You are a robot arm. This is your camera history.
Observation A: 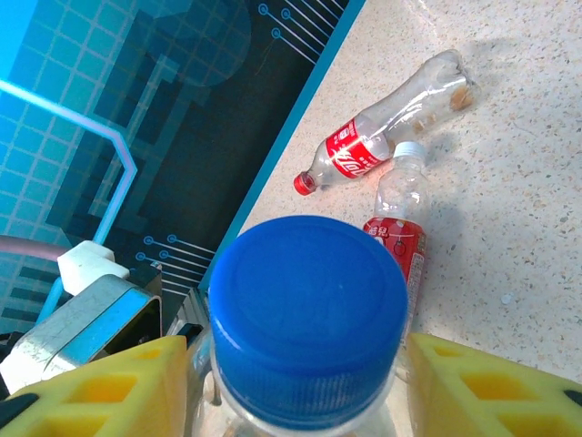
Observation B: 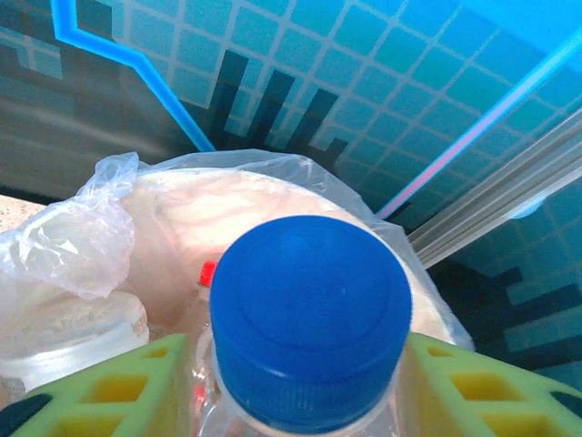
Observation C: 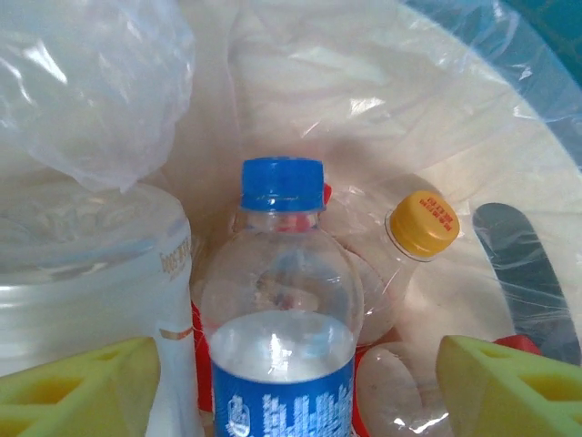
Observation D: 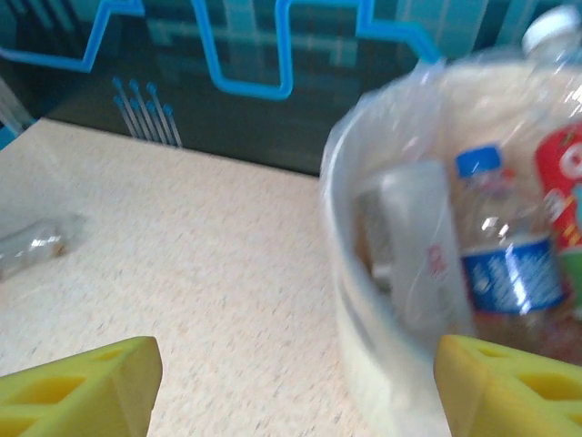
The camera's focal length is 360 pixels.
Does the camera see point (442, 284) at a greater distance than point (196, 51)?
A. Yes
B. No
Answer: B.
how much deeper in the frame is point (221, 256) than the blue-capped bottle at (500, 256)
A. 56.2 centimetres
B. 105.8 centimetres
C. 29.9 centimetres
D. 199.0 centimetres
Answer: C.
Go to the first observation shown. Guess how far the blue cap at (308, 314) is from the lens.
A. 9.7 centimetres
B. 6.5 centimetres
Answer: B.
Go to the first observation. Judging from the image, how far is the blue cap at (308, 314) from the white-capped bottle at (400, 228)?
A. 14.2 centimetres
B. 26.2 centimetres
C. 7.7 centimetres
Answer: B.
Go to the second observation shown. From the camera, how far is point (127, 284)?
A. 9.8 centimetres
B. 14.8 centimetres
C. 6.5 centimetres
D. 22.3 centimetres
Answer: D.
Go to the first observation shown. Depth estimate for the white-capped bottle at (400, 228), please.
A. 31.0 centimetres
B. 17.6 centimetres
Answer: A.
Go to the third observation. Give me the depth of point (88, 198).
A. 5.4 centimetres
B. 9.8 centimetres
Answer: B.
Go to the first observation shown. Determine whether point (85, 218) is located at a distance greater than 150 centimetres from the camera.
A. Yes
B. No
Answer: B.
